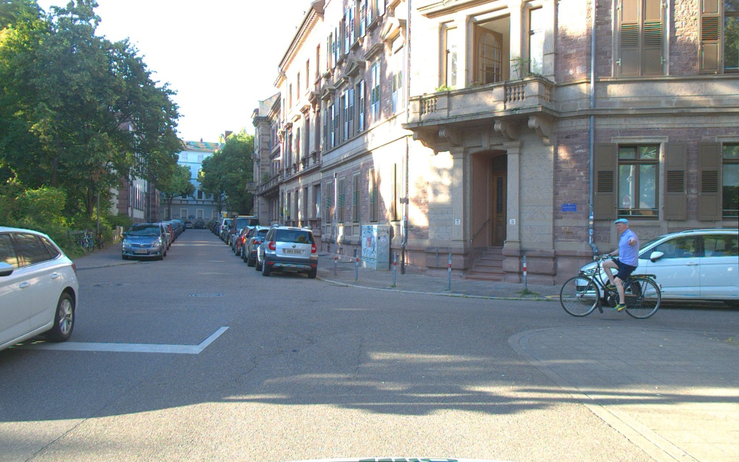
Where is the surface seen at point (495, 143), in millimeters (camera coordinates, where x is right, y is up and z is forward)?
(3800, 2539, 19739)

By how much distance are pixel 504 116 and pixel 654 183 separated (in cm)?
463

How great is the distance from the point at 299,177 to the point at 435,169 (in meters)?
22.9

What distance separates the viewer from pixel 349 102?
2966 centimetres

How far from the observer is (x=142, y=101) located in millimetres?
34942

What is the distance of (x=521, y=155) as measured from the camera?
726 inches

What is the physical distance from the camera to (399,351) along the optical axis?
7.09 m

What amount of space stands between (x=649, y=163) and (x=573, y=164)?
2.22m

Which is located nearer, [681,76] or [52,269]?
[52,269]

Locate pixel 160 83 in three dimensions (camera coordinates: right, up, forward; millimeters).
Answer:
(-12695, 8101, 36711)

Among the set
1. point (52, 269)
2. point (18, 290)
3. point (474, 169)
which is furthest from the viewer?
point (474, 169)

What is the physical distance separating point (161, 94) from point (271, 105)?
2824 cm

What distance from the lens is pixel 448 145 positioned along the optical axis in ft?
66.3

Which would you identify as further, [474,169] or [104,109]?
[104,109]

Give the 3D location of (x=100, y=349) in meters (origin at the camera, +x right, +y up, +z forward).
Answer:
(-3.07, -1.30, 6.94)

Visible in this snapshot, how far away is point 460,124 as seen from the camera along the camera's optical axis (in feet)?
64.5

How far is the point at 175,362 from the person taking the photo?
6.30 m

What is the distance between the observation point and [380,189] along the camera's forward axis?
24727mm

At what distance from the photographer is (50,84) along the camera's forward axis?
34258mm

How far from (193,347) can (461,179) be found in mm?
13907

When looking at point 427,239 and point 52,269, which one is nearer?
point 52,269

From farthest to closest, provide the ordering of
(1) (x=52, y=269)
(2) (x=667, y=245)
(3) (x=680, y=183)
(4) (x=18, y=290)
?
(3) (x=680, y=183), (2) (x=667, y=245), (1) (x=52, y=269), (4) (x=18, y=290)

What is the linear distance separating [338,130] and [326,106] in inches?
121
